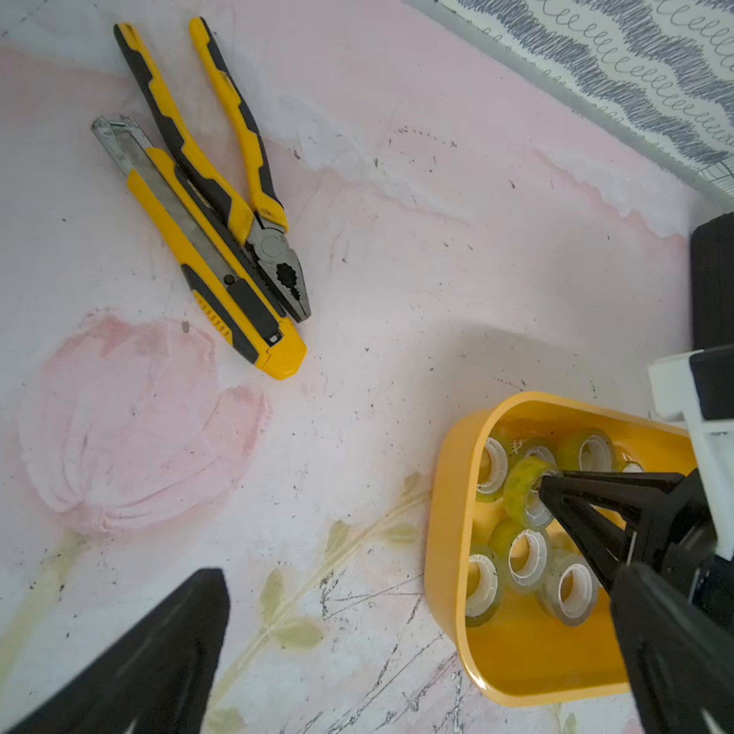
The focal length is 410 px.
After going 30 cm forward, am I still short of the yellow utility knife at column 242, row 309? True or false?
false
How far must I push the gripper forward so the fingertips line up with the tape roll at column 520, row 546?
15.5 cm more.
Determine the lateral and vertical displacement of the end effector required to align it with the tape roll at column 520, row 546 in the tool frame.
You'd move 7.5 cm to the right and 17.2 cm down.
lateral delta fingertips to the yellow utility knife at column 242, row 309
About 9.9 cm to the left.
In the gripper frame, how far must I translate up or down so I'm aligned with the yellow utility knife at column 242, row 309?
Nudge it 0.7 cm up.
